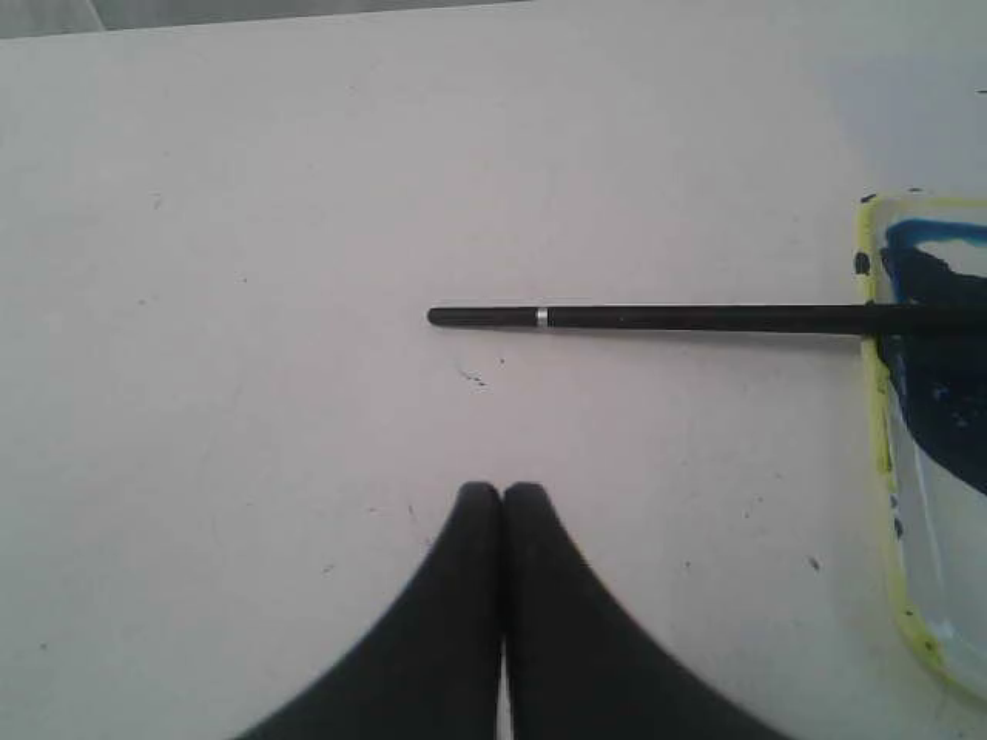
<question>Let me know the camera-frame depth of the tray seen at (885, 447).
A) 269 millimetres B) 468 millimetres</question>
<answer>A)</answer>
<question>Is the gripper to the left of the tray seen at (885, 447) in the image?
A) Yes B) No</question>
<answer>A)</answer>
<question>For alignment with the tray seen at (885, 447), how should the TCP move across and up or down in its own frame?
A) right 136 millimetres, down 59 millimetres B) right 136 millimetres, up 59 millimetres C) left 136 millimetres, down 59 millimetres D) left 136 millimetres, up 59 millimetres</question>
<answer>A)</answer>
